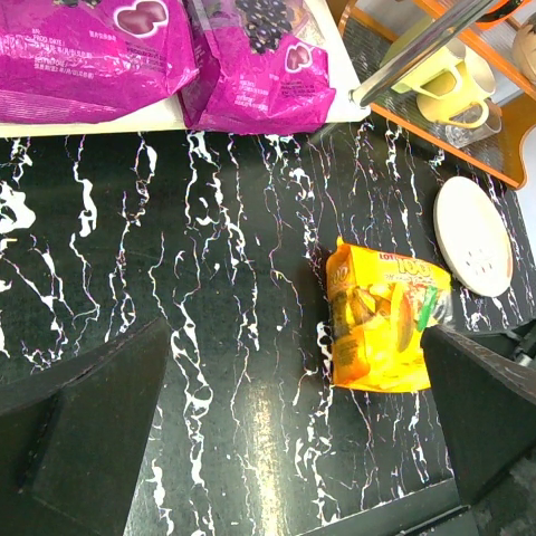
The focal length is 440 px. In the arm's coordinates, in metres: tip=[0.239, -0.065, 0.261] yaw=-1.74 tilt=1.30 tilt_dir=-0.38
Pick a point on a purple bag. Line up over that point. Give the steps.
Purple bag: at (45, 60)
Spot straight below the gripper: (108, 386)
Gap right in the picture ≈ -0.093 m
Gap up in the picture ≈ 0.165 m
Picture right, in the arm's axes = (cos(yaw), sin(yaw)) = (cos(-1.74), sin(-1.74)) = (-0.168, -0.986)
Picture up, in the arm's axes = (-sin(yaw), cos(yaw)) = (0.986, -0.168)
Move = gap right · picture right + gap up · picture up = -0.093 · (-0.168, -0.986) + 0.165 · (0.986, -0.168) = (0.178, 0.064) m
New position = tip + move = (0.239, -0.065) + (0.178, 0.064) = (0.417, -0.001) m
Distance to move = √(0.178² + 0.064²) = 0.189 m
Lined up already (within 0.02 m)? 0.189 ≥ 0.02, so no
